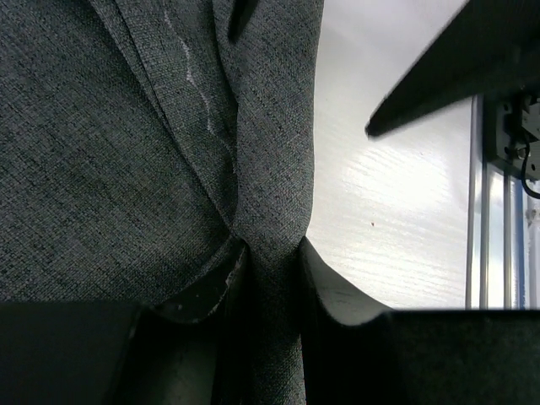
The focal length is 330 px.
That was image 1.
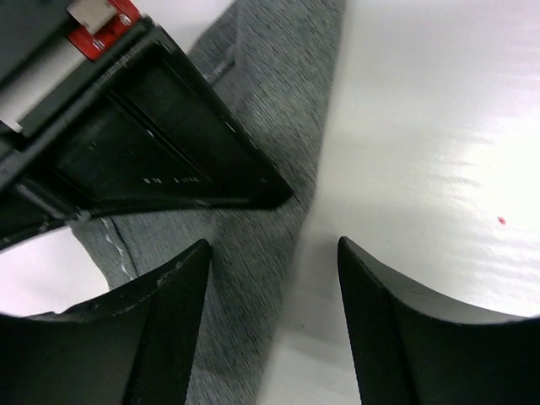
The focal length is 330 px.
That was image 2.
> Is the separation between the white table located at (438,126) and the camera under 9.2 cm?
No.
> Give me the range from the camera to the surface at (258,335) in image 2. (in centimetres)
16.7 cm.
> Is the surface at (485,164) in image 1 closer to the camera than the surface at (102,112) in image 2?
No.
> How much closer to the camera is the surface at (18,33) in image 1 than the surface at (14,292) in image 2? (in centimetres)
13.9 cm.
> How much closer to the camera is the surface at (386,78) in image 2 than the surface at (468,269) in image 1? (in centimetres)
8.7 cm.
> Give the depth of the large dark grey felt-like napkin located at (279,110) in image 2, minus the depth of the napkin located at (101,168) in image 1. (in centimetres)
3.2 cm.
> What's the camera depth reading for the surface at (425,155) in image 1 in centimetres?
23.0 cm.
